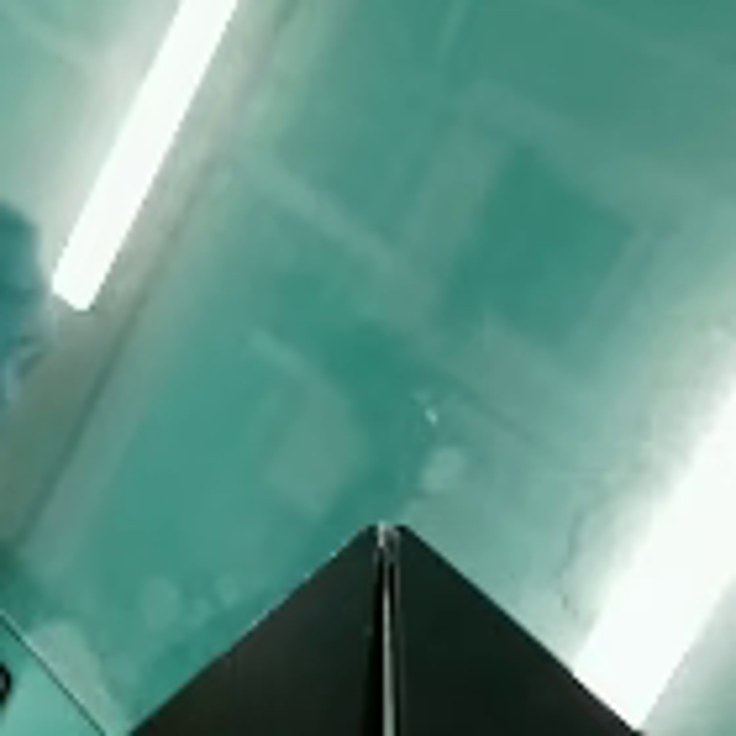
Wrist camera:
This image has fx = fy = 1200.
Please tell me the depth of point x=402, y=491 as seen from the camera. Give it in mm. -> 543 millimeters, roughly.
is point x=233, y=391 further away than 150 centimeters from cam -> nope
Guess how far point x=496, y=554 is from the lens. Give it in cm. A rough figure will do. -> Looks like 51 centimeters.
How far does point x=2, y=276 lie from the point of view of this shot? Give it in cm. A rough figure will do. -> Depth: 73 centimeters.
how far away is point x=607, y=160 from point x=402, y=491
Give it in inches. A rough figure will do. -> Close to 7 inches.
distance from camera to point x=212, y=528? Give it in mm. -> Point x=212, y=528 sits about 609 millimeters away.
